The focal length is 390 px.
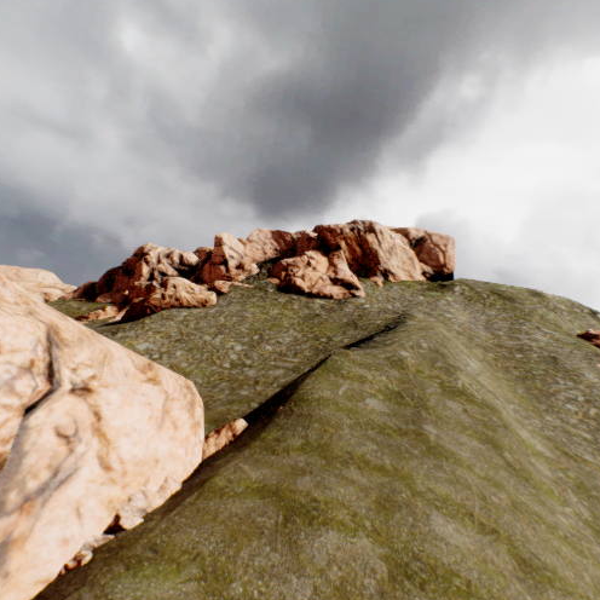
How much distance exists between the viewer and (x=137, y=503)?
12416 millimetres

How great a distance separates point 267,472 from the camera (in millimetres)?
13411

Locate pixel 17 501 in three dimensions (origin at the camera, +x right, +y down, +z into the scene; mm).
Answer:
(-6924, 4938, 9596)

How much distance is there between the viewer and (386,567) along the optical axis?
9.73 m

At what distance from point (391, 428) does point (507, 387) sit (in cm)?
1715

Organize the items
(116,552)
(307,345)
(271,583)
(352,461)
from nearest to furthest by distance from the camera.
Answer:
(271,583) → (116,552) → (352,461) → (307,345)

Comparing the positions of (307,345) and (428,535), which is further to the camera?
(307,345)

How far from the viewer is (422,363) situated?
2382cm

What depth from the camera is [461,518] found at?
40.0ft

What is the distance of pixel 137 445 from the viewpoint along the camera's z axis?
43.9ft

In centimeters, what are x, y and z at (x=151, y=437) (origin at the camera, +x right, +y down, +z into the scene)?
(-542, 502, 1425)

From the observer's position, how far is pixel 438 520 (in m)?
11.6

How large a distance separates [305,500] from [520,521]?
24.6 feet

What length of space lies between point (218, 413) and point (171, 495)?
11870 millimetres

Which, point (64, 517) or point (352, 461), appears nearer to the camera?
point (64, 517)

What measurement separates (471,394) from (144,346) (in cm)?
2850

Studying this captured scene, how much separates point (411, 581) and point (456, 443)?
336 inches

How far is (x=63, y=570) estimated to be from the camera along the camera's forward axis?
10.1 metres

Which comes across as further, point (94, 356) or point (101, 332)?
point (101, 332)

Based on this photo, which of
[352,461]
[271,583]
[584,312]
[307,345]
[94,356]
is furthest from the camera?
[584,312]

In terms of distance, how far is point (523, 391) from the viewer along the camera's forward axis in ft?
95.7

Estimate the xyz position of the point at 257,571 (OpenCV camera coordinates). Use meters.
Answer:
(-1.02, 6.43, 9.29)

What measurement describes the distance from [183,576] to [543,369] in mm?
34740
